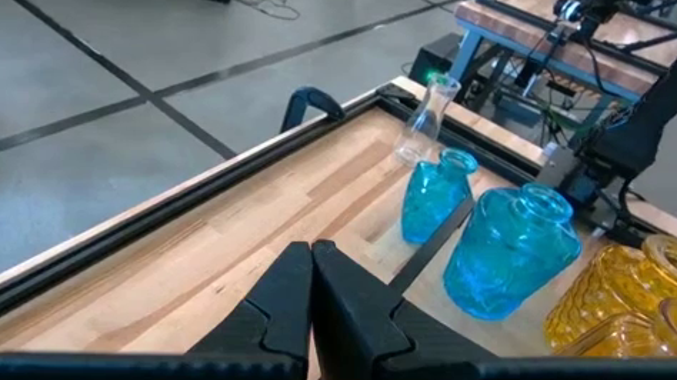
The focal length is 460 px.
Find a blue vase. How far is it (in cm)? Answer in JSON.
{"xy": [517, 247], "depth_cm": 29.5}
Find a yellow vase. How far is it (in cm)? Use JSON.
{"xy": [629, 279], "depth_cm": 28.4}
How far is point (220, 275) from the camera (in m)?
0.505
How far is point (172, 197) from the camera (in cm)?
56.0
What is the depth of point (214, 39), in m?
3.092
